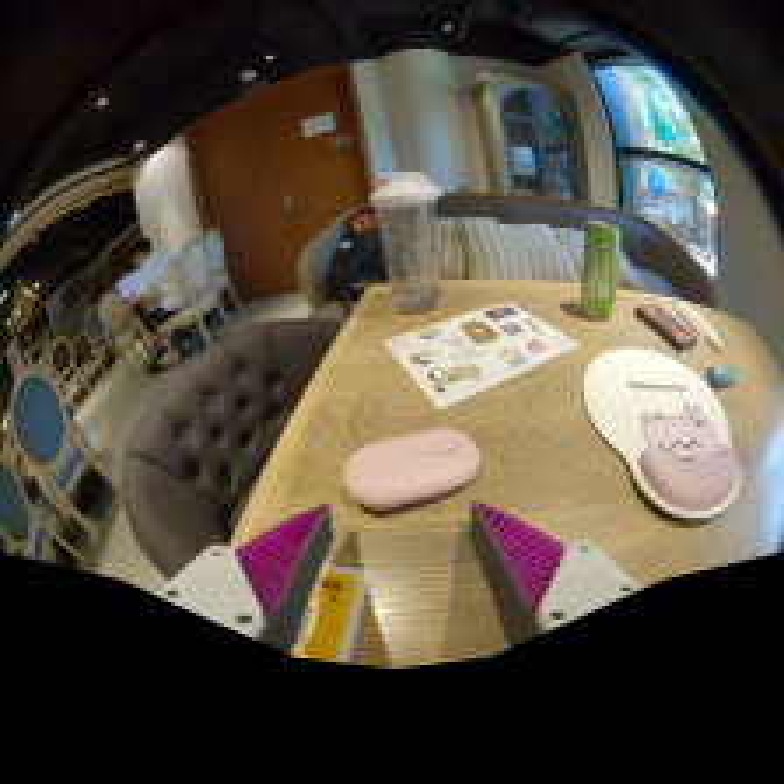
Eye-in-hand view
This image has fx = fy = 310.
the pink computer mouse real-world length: 4 inches.
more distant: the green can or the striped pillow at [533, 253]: The striped pillow.
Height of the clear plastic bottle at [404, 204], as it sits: 8 inches.
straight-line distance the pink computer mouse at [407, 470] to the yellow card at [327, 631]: 5 inches.
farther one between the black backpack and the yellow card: The black backpack.
